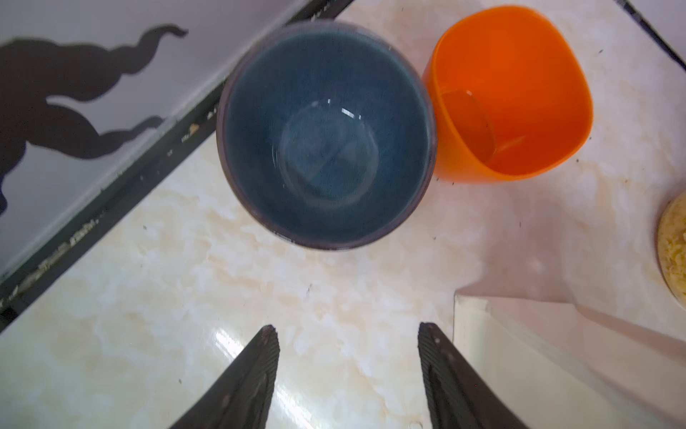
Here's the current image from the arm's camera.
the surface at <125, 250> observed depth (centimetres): 19.0
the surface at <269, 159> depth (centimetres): 19.1
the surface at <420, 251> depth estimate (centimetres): 21.7
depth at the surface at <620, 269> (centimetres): 24.0
